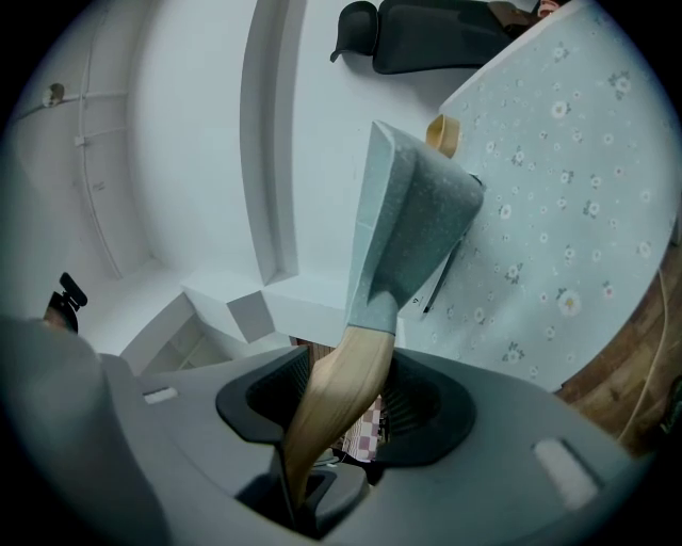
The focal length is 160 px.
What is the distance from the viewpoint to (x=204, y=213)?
64.2 centimetres

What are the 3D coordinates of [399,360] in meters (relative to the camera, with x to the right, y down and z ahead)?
(0.028, 0.044, 0.070)

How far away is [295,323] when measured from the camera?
2.874 feet

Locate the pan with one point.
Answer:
[411,224]

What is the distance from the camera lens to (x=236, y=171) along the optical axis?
1.678 feet

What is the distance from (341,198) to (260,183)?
39.1cm

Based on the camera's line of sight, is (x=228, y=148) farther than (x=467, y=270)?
Yes

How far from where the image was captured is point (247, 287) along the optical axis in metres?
0.77

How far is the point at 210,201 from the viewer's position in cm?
59.9

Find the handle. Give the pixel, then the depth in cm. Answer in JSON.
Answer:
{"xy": [341, 396], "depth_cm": 6.0}

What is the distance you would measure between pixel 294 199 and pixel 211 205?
16.11 inches

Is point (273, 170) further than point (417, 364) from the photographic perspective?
Yes

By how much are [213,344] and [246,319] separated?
4.617 ft

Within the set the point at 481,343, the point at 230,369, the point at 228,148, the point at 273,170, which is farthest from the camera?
the point at 273,170

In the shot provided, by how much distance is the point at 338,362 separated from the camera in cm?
6.8

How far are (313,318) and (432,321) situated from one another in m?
0.64

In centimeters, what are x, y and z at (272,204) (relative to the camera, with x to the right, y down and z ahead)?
(-34.0, -32.5, 71.5)

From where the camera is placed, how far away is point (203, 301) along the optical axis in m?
0.73

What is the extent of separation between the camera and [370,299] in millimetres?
80
